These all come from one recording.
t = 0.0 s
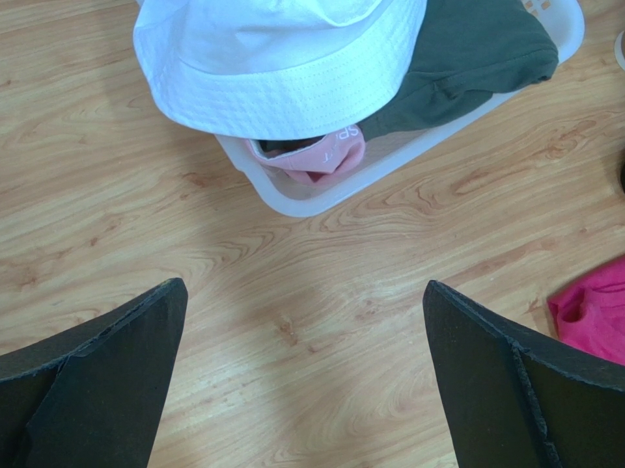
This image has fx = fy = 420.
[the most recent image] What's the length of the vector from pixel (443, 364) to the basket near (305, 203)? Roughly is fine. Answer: Looks like 23 centimeters.
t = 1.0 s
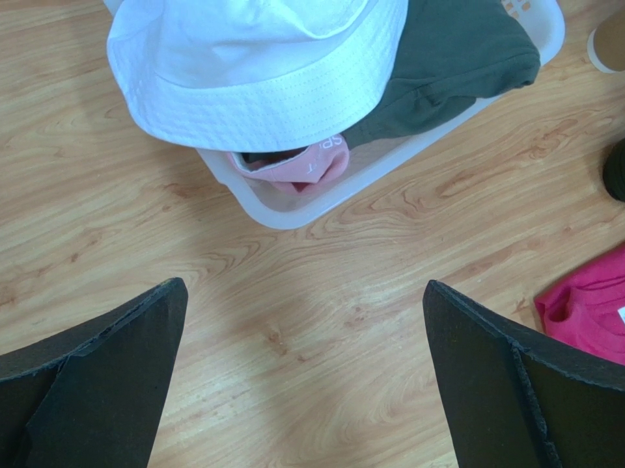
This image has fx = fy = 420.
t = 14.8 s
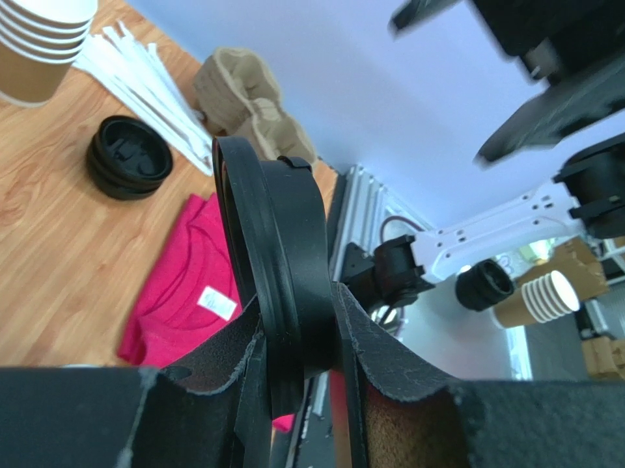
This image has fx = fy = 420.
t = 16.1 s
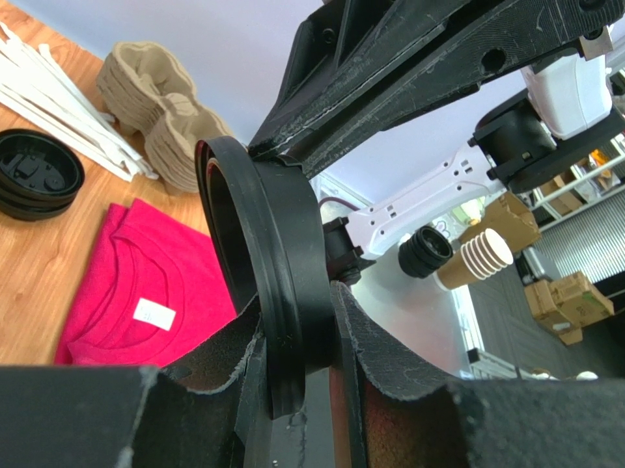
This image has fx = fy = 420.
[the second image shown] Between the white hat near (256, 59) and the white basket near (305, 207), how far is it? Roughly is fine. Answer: I'd say 12 centimeters.
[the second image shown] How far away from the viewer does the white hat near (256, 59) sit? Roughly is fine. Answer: The depth is 27 centimeters.
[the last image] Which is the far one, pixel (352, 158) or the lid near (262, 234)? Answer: Pixel (352, 158) lies farther out.
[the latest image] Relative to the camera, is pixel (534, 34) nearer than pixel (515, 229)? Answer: Yes.
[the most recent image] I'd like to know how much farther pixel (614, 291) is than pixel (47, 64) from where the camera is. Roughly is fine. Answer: Estimated 298 centimeters.
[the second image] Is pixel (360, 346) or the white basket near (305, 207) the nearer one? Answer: The white basket near (305, 207), I think.
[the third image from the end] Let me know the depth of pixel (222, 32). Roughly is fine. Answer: About 23 centimeters from the camera.
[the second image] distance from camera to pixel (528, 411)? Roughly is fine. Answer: The depth is 8 centimeters.
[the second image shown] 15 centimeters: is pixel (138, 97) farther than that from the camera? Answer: Yes.
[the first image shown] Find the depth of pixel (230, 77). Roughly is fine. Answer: 28 centimeters or so.
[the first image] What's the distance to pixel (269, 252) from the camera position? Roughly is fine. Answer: I'd estimate 44 centimeters.
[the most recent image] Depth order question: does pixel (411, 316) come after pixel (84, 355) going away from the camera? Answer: Yes.
